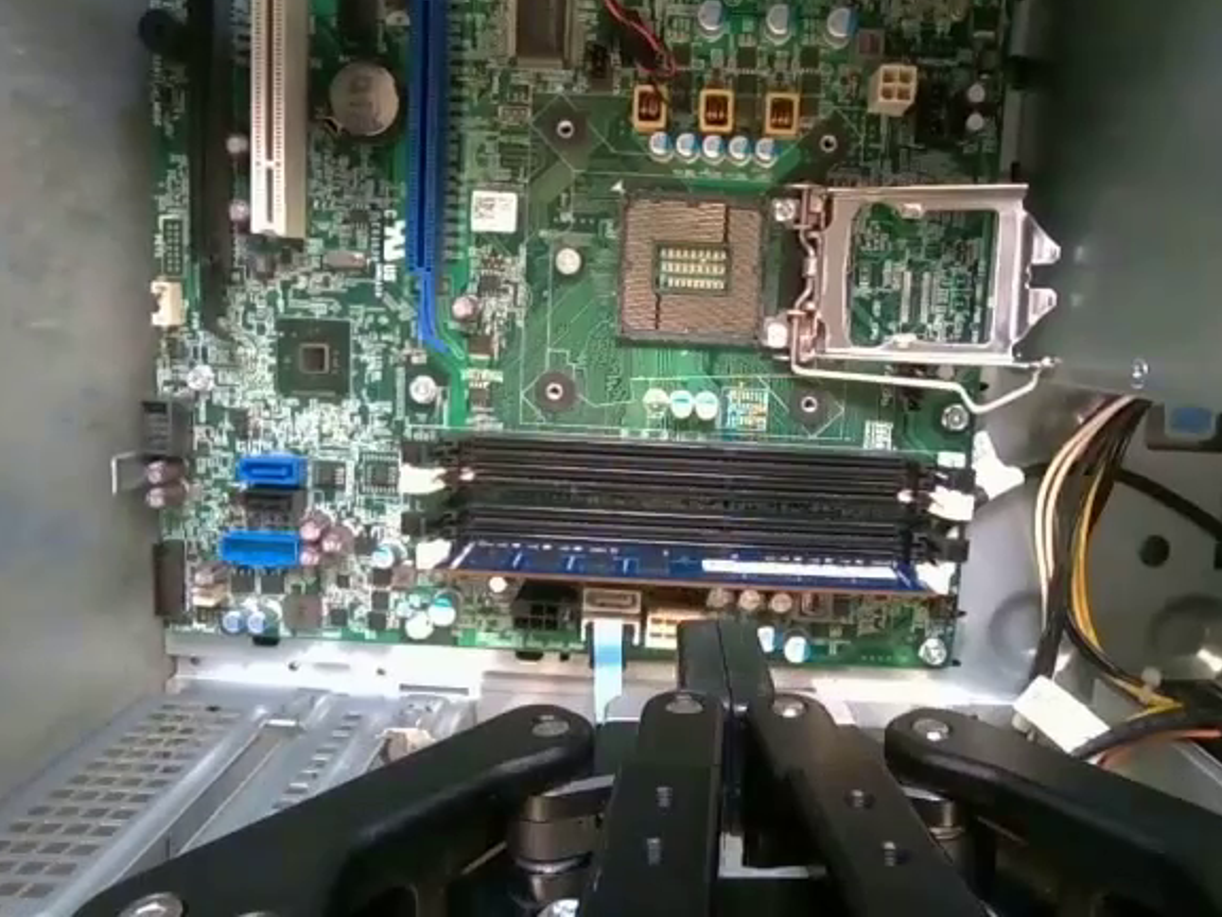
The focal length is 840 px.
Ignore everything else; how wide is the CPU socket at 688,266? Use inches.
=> 1.6 in
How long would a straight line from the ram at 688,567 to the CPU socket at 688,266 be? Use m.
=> 0.085 m
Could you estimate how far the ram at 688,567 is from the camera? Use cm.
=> 23.2 cm
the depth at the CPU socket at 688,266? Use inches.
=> 9.5 in
